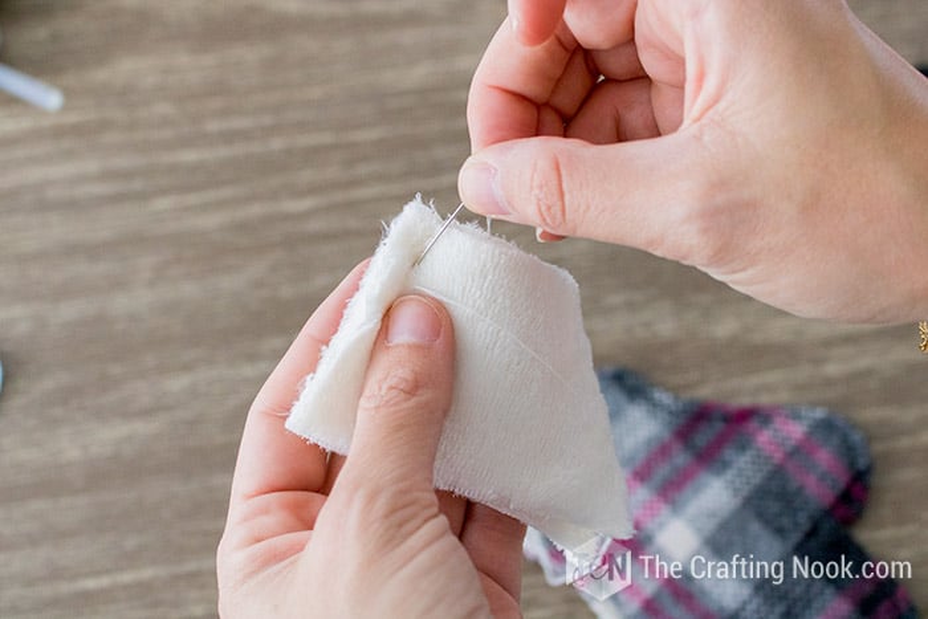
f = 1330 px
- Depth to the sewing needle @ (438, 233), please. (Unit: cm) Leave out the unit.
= 31
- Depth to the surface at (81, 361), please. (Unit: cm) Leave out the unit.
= 45
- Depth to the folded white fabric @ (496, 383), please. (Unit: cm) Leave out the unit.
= 31
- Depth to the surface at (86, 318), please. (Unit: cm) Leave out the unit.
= 46
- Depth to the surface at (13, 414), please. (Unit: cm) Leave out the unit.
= 45
